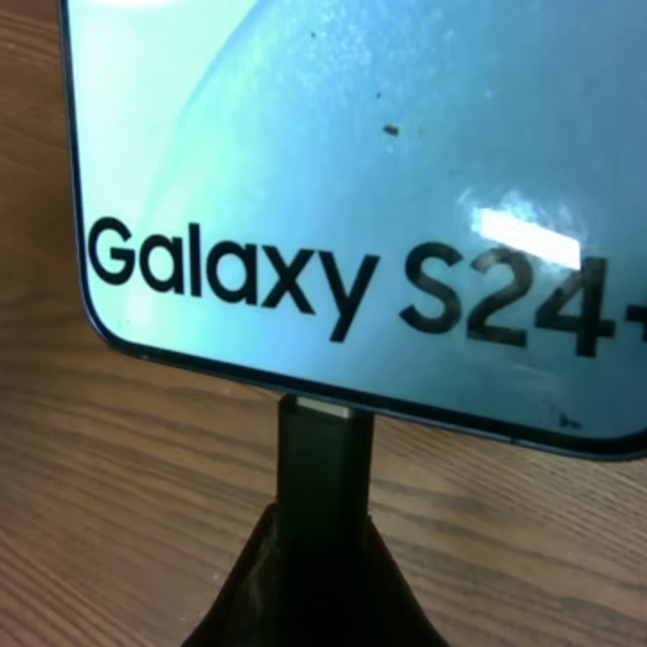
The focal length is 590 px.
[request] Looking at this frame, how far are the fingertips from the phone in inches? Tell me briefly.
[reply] Looks like 2.4 inches.
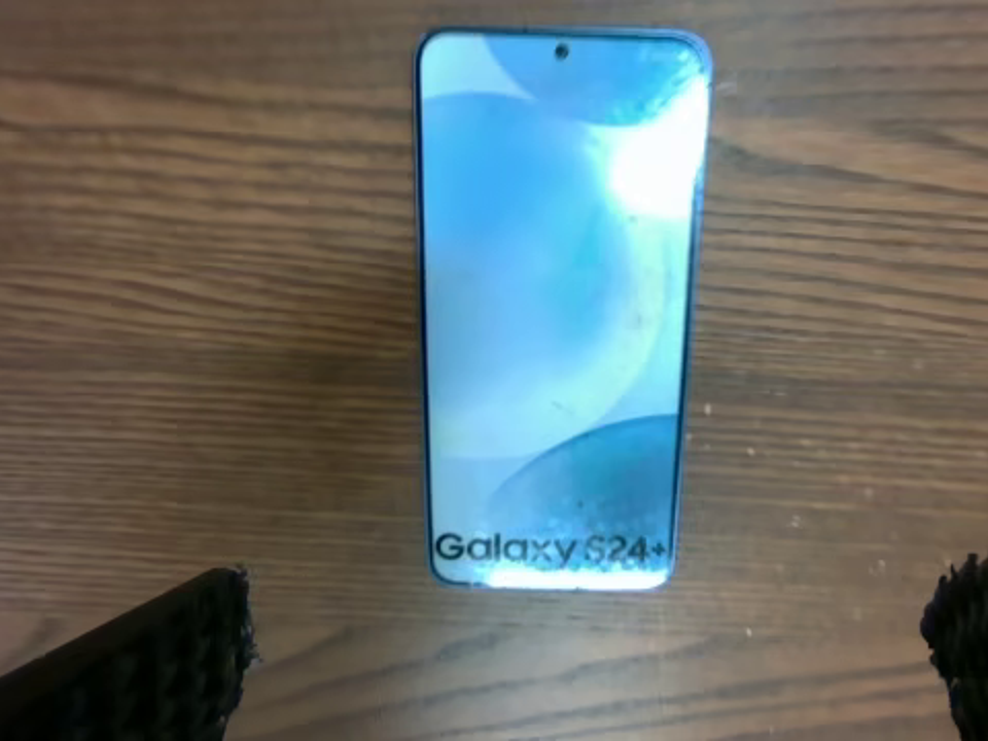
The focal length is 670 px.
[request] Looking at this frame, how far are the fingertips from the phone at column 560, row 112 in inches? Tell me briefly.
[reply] Looks like 4.9 inches.
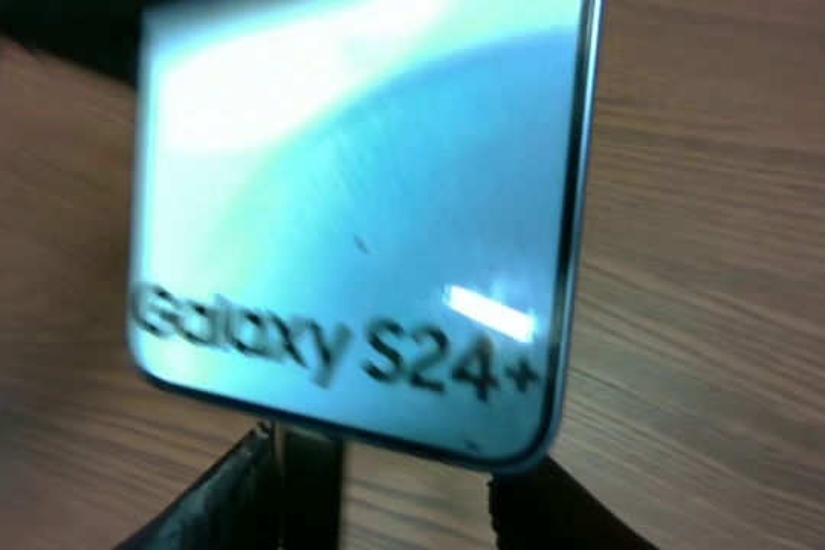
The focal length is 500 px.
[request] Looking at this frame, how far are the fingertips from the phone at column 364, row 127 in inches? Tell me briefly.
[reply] Looks like 2.4 inches.
